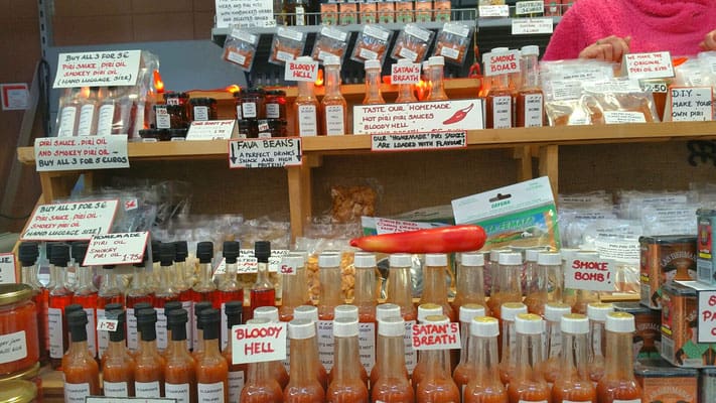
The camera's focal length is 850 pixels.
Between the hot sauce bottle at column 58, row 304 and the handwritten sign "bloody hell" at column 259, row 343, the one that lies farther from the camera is the hot sauce bottle.
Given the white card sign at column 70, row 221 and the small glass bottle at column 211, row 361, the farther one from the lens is the white card sign.
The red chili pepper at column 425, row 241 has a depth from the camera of 42 inches.
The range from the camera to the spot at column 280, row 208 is 56 inches.
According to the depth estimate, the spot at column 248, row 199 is 56 inches from the camera.
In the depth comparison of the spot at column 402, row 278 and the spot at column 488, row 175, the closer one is the spot at column 402, row 278.
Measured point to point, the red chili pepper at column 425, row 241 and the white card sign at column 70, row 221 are 19 inches apart.
